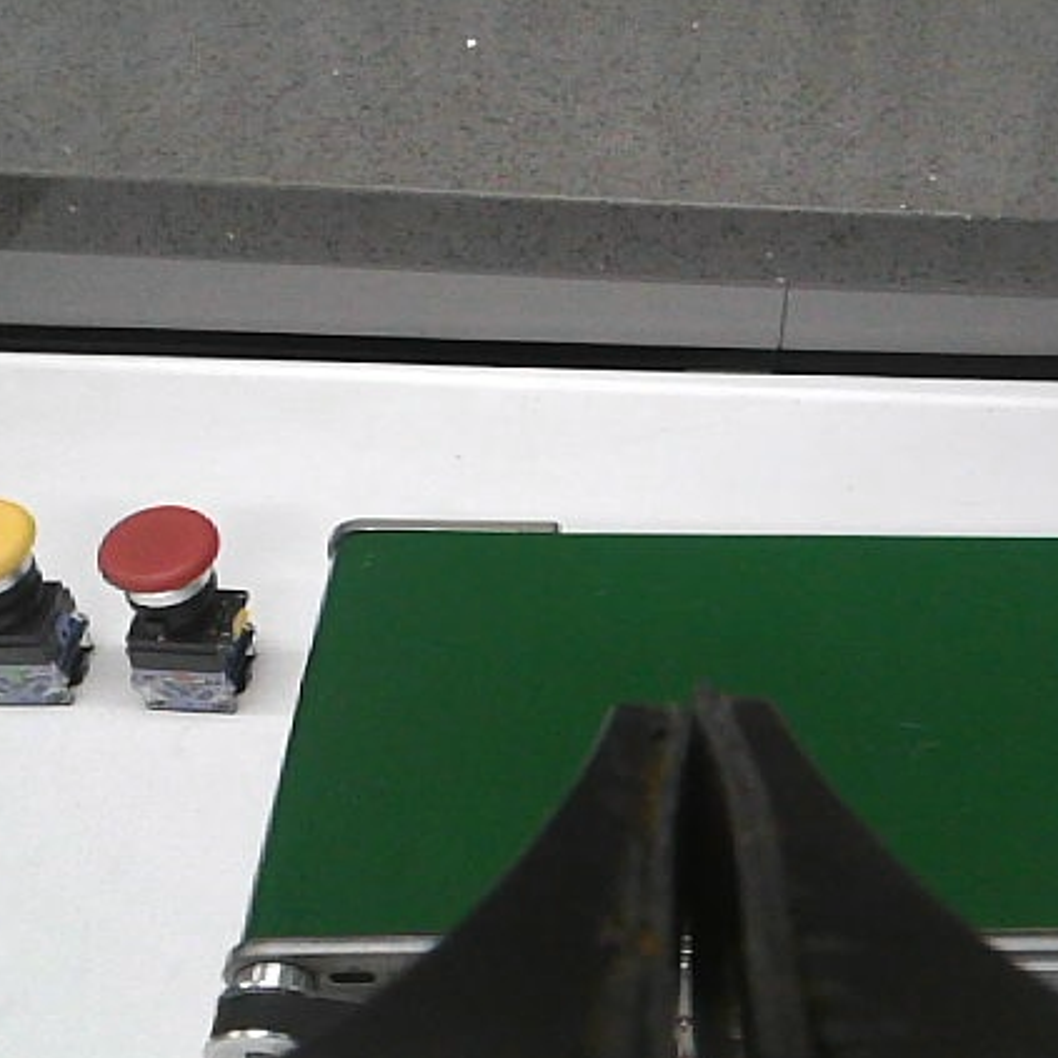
<question>What's the depth of the red button located at <161, 549> in this frame?
Options: 8 inches | 32 inches | 16 inches | 4 inches</question>
<answer>16 inches</answer>
